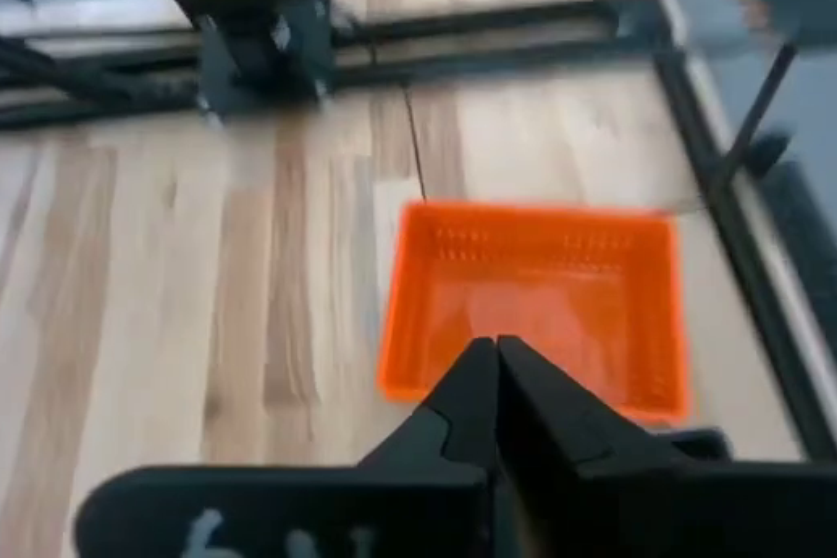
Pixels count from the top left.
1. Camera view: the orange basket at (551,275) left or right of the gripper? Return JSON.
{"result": "right"}
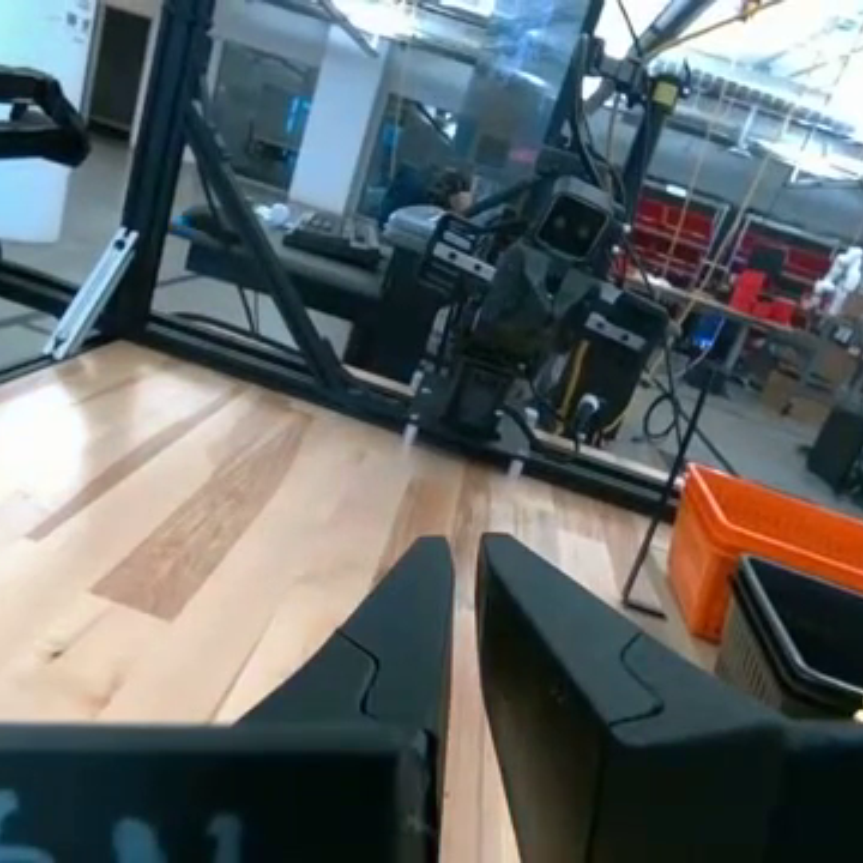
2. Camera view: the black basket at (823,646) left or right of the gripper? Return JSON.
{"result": "right"}
